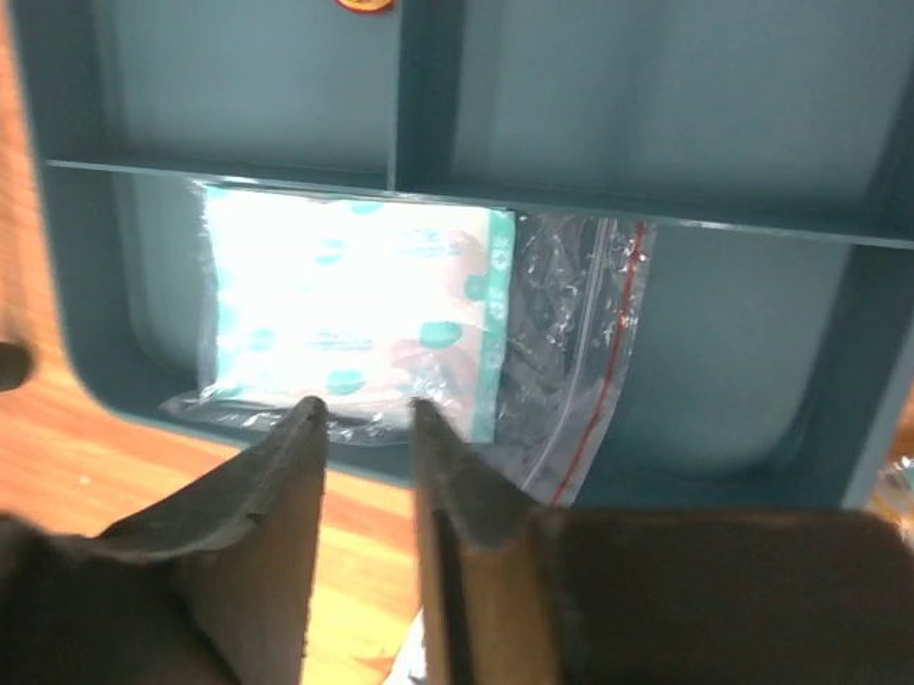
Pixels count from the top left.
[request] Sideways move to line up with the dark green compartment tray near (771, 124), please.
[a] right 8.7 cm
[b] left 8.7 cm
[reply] a
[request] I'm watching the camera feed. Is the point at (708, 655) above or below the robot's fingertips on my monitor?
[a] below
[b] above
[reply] a
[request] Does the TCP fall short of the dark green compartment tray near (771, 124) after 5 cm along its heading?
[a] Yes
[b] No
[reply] b
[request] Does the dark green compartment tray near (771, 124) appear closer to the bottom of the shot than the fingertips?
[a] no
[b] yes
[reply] a
